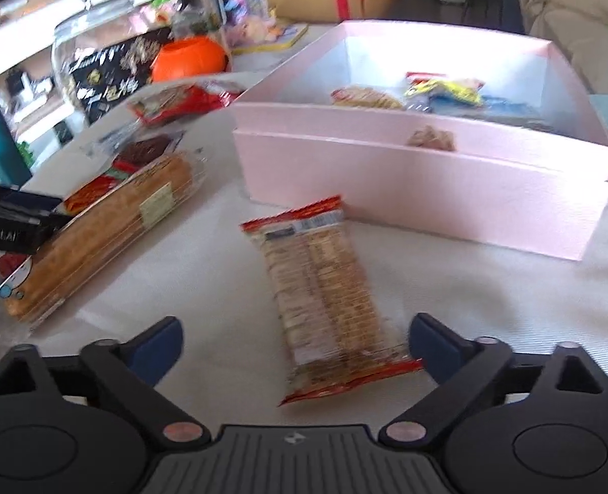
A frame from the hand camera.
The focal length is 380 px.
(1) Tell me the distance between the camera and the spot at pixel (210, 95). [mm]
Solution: 352
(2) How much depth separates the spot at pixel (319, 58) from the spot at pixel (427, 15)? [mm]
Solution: 2364
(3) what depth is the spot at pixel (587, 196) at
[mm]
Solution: 136
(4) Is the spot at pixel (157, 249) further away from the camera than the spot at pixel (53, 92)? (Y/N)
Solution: N.
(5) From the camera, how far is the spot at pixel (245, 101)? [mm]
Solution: 202
